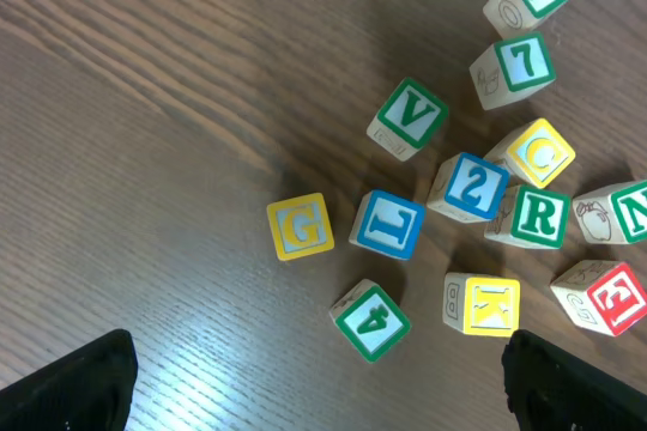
Measured sideways from the fingers, the position of the yellow block located at (302, 232) is 0.7 centimeters left.
In the gripper's forward direction, the gap from the tips to the yellow block located at (302, 232) measures 10.5 centimeters.
